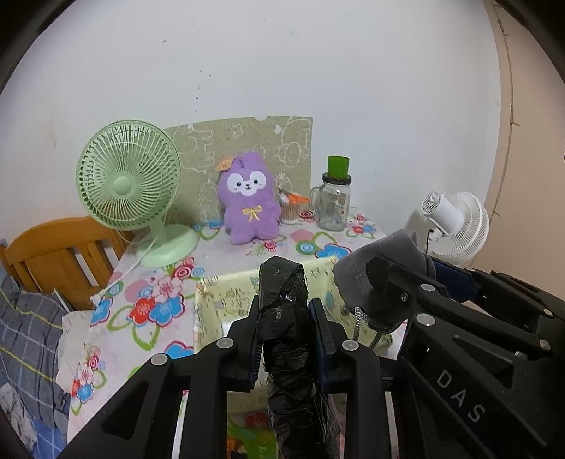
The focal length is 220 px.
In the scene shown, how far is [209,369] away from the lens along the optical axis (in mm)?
60

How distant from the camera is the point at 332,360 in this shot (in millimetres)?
68

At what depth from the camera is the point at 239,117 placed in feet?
1.537

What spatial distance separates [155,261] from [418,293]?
1.639 feet

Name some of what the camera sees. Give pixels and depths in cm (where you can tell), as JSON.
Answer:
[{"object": "checked grey blanket", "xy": [25, 339]}, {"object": "crumpled black plastic bag", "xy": [284, 311], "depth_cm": 8.7}]

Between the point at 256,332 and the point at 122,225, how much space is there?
39.9 cm

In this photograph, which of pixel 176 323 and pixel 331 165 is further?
pixel 331 165

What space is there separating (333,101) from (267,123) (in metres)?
0.196

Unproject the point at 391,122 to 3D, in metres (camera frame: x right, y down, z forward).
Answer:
(0.340, -0.398, 0.551)

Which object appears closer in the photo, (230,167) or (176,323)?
(176,323)

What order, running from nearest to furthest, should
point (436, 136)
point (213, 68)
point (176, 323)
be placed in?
point (176, 323)
point (213, 68)
point (436, 136)

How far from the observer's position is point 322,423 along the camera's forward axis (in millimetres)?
69

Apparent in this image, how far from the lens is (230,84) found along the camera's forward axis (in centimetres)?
41.2

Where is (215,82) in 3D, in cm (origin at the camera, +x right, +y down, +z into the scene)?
(-17.0, -40.4, 39.9)

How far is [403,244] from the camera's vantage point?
0.413 feet

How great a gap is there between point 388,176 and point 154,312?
0.764 m

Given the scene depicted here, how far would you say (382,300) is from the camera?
0.391ft

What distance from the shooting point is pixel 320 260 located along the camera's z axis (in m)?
0.299
